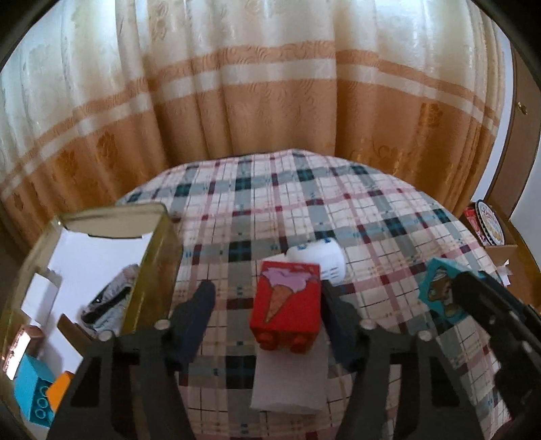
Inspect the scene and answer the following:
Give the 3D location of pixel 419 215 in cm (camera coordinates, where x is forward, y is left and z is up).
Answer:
(19.2, -18.1, 1.9)

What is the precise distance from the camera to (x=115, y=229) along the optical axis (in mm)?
191

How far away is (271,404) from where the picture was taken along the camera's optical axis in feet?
0.266

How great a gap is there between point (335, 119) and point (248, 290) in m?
0.296

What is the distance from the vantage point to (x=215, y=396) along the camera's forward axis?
0.337 feet

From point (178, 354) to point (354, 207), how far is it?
21.4 centimetres

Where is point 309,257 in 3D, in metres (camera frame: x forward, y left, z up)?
(0.137, -0.030, -0.018)

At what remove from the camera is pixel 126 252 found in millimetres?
183

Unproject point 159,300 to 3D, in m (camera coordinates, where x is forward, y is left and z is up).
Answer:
(0.135, 0.079, -0.051)

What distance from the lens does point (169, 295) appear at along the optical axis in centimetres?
15.5

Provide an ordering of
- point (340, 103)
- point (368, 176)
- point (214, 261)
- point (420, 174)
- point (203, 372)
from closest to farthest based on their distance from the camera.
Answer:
point (203, 372)
point (214, 261)
point (368, 176)
point (340, 103)
point (420, 174)

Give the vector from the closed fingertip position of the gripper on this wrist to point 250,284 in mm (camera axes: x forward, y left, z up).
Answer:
(35, 12, -8)

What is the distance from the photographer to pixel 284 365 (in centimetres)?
9.7

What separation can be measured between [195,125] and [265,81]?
5.67 inches

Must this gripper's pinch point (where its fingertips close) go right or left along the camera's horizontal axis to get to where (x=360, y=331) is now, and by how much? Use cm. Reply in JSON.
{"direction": "right", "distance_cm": 3.8}

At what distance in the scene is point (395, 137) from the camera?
15.49 inches

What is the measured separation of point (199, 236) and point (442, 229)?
0.275m

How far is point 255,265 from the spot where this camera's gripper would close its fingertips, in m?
0.049

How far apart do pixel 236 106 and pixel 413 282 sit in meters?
0.339

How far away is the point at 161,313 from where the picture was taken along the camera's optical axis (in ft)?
0.443

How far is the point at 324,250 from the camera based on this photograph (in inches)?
5.48

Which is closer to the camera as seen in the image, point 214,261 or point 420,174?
point 214,261

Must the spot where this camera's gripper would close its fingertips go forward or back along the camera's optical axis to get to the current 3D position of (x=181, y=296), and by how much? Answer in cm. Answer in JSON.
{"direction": "forward", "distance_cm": 3.0}

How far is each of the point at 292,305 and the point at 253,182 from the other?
0.199m

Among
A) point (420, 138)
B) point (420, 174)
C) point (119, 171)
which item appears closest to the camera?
point (119, 171)

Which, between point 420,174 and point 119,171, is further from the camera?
point 420,174

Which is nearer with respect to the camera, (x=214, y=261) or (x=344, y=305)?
(x=344, y=305)
